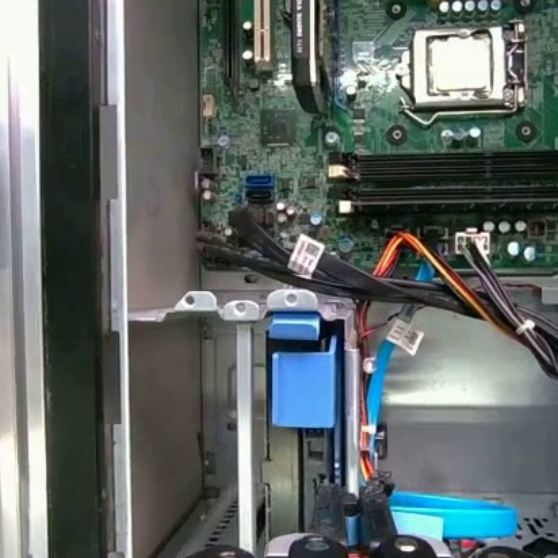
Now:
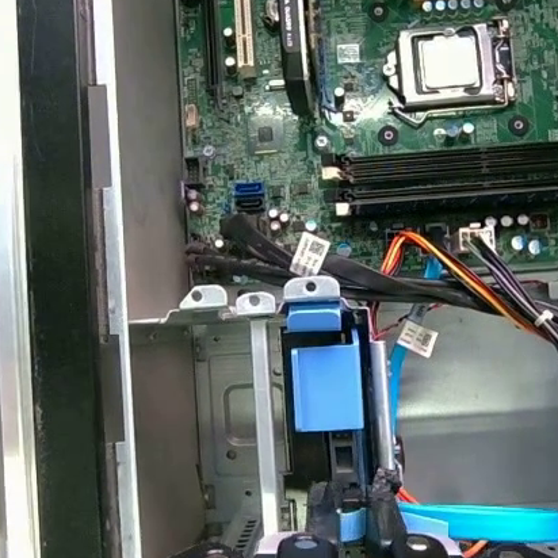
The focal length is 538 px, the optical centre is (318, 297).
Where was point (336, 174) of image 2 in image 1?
[342, 172]
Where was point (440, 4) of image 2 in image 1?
[457, 5]
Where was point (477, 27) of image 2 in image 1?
[492, 30]
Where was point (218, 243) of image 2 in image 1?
[228, 231]
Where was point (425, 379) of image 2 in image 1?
[417, 369]
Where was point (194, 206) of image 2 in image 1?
[207, 195]
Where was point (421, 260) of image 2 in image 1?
[419, 259]
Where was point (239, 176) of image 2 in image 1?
[251, 167]
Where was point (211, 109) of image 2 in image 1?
[228, 100]
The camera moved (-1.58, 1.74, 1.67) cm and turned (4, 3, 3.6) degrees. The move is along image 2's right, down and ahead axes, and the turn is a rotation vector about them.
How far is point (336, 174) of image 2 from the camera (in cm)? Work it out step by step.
Match in image 1: (342, 172)
Lens distortion: small
With the camera's turn undone = (342, 172) rotated by (-4, -3, -3.6) degrees = (307, 211)
Disparity in y = 211 − 174 = 37 px
Pixels from centre = 211 − 297 = -86 px
Depth = (focal length × move down − pixels from centre × move ahead) / disparity = (538 × 1.74 − (-86) × 1.67) / 37 = (936.12 − (-143.62)) / 37 = 1079.74 / 37 = 29.2 cm
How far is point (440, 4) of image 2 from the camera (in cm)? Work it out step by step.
Match in image 1: (457, 5)
Lens distortion: small
With the camera's turn undone = (457, 5) rotated by (-4, -3, -3.6) degrees = (407, 48)
Disparity in y = 48 − 4 = 44 px
Pixels from centre = 48 − 297 = -249 px
Depth = (focal length × move down − pixels from centre × move ahead) / disparity = (538 × 1.74 − (-249) × 1.67) / 44 = (936.12 − (-415.83)) / 44 = 1351.95 / 44 = 30.7 cm
